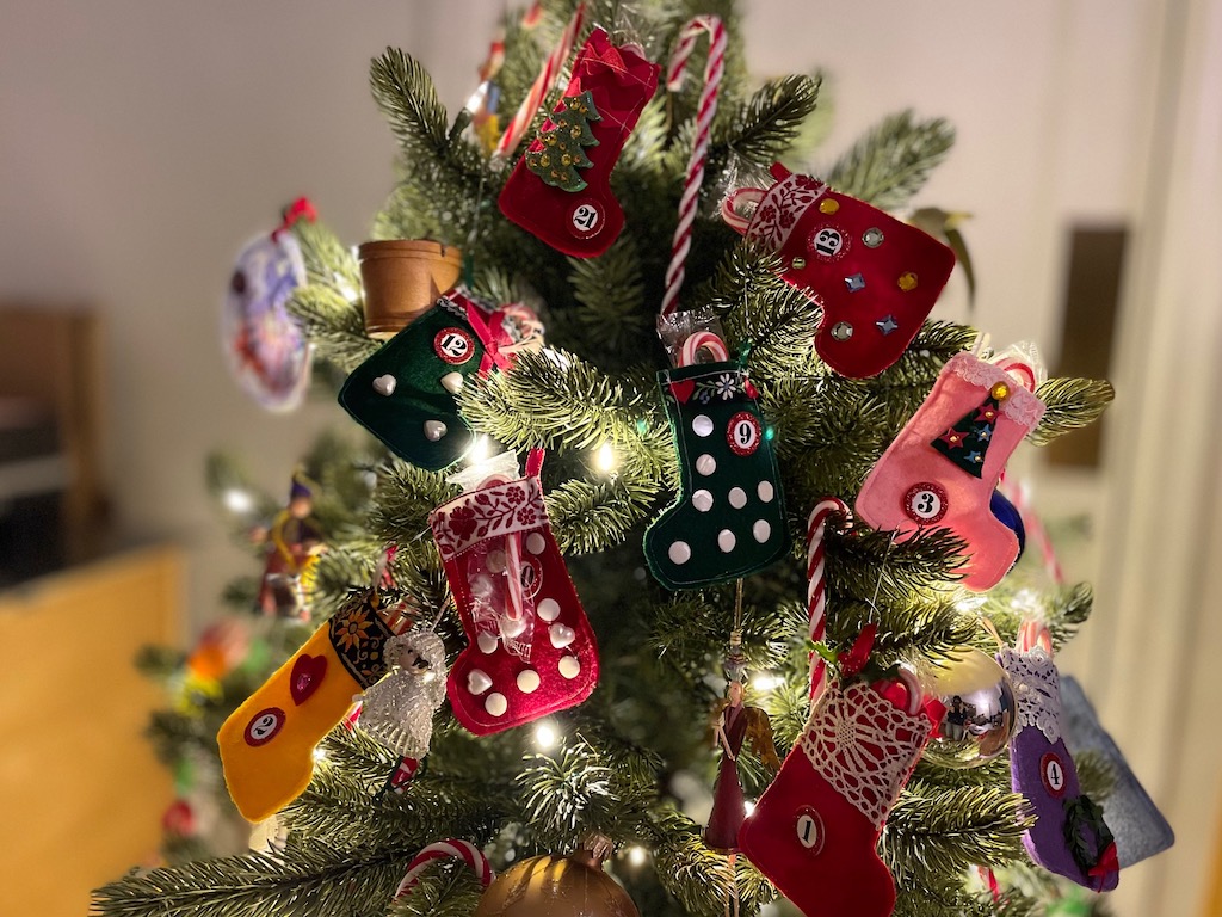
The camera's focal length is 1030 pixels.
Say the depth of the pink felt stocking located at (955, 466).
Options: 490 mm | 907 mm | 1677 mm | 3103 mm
490 mm

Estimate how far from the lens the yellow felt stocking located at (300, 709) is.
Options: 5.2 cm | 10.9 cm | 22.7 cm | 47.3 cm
47.3 cm

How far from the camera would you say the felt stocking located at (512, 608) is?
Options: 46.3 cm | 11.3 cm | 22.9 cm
46.3 cm

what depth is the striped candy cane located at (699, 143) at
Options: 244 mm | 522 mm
522 mm

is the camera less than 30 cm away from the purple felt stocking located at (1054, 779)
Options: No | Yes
No

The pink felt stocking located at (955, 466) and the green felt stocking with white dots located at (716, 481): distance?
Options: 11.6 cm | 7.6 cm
11.6 cm

